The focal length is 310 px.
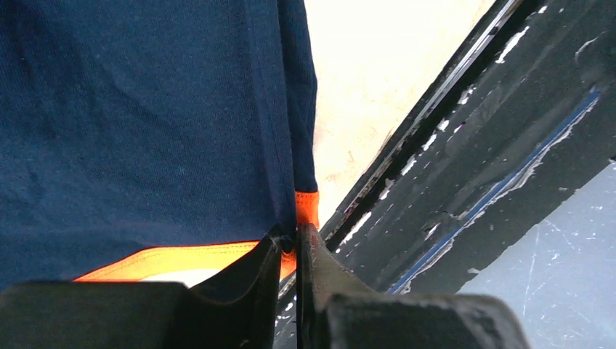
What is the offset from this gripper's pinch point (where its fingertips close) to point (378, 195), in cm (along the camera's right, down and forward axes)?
(4.4, -1.5, 2.6)

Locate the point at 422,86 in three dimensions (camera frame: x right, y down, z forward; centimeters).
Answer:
(5.0, -4.2, 14.2)

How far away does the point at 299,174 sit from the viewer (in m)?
0.14

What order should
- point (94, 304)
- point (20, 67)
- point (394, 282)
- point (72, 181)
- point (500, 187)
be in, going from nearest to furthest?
1. point (94, 304)
2. point (20, 67)
3. point (72, 181)
4. point (500, 187)
5. point (394, 282)

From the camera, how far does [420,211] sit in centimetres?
18.3

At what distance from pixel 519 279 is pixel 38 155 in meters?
0.31

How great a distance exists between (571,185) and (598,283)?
0.15m

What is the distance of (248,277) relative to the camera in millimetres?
84

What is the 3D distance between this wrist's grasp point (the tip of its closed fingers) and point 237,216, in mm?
29

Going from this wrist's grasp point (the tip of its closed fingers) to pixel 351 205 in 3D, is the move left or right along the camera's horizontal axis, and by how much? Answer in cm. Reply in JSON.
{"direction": "right", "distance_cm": 3.0}

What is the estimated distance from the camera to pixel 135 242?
0.517 feet

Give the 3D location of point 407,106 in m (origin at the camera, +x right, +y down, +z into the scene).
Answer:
(0.045, -0.033, 0.147)

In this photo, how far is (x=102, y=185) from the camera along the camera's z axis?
13.5cm

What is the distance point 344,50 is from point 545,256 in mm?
219

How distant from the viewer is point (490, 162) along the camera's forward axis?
0.17 meters

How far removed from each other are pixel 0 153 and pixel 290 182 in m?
0.12

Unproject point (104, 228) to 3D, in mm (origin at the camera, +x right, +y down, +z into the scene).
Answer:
(-100, 24, 148)

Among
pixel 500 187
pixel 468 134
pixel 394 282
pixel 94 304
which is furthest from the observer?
pixel 394 282

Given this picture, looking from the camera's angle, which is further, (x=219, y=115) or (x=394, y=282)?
(x=394, y=282)

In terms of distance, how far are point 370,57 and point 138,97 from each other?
9.5cm

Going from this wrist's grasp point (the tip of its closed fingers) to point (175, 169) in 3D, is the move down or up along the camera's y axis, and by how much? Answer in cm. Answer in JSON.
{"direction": "up", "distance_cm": 2.9}

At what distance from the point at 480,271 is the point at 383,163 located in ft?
0.42

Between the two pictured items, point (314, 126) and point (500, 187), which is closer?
point (314, 126)

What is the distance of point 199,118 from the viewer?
12.7 centimetres

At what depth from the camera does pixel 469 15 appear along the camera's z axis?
0.420 ft

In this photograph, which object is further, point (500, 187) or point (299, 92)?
point (500, 187)

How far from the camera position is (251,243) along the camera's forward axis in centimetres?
16.6
